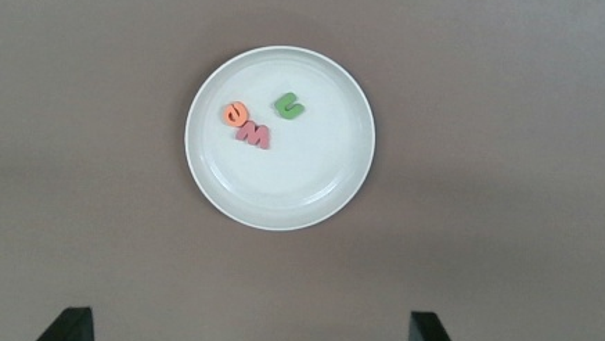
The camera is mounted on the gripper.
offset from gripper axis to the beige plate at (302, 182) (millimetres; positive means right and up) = [27, -49]
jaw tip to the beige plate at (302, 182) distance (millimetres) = 428
